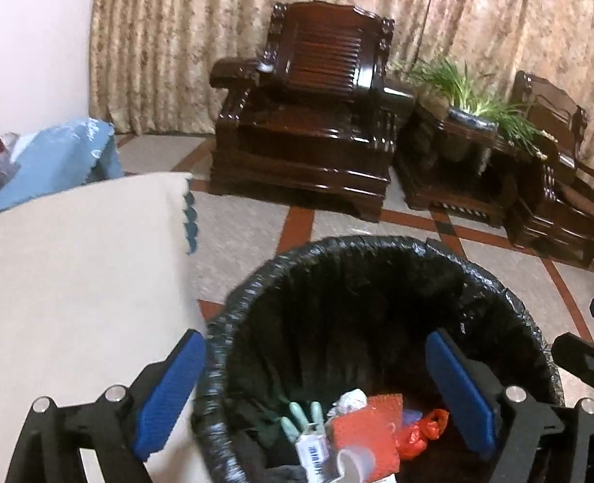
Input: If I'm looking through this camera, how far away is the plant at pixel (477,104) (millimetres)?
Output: 1205 millimetres
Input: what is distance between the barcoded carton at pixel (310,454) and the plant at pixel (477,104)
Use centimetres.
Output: 161 centimetres
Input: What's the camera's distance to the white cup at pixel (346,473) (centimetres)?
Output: 24 centimetres
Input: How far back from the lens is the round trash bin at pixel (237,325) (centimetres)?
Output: 22 centimetres
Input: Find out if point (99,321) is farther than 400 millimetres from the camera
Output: No
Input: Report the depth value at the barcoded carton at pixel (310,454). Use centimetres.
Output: 29 centimetres
